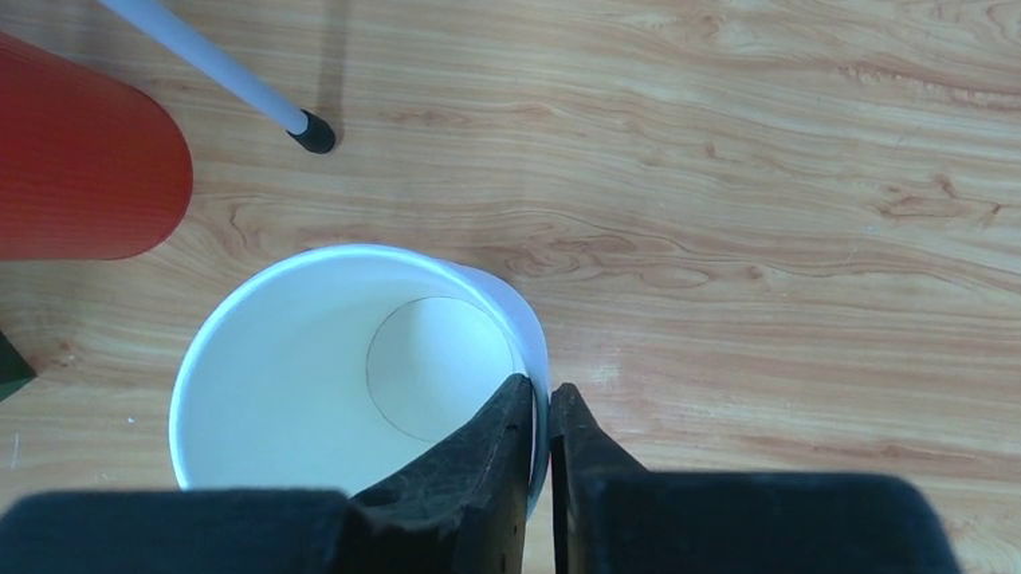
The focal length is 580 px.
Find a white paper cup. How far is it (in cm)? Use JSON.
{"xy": [357, 349], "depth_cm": 18.8}
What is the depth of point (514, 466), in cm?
10.3
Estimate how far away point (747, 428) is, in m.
0.39
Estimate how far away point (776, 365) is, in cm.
38.3
